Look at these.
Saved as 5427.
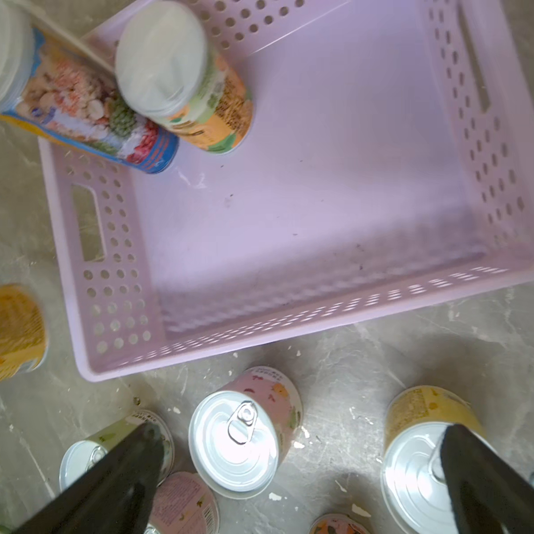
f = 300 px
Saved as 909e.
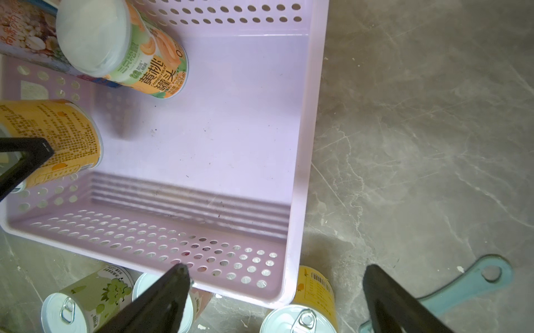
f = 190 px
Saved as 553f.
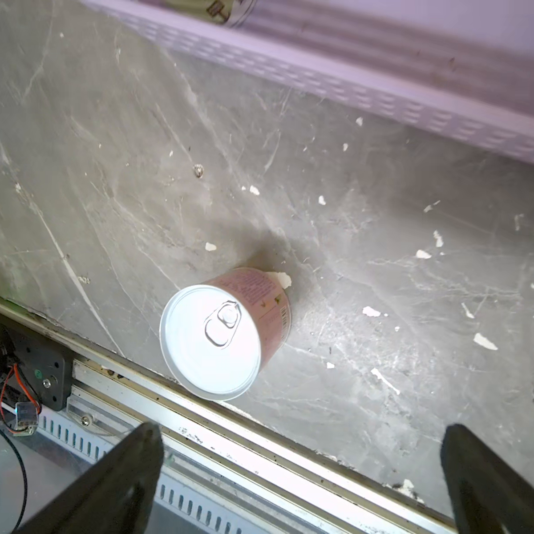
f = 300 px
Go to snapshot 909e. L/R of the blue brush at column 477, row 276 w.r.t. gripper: right
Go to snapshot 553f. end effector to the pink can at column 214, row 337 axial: 97 mm
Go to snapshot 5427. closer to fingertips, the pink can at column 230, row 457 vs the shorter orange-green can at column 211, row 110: the pink can
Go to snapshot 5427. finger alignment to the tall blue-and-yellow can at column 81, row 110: left by 163 mm, up by 86 mm
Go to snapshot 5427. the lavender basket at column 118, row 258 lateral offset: left by 180 mm
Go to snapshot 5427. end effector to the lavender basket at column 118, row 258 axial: 210 mm
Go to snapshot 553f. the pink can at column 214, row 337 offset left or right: left by 54 mm
